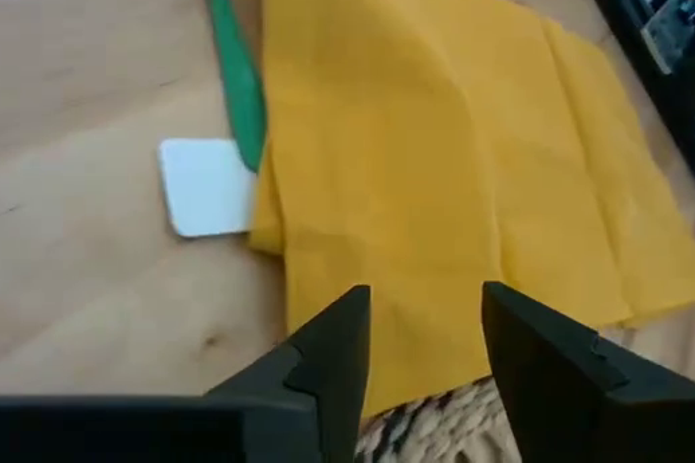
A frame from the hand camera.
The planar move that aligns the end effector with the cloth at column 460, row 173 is 2 cm right and 1 cm up.
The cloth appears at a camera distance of 20 cm.
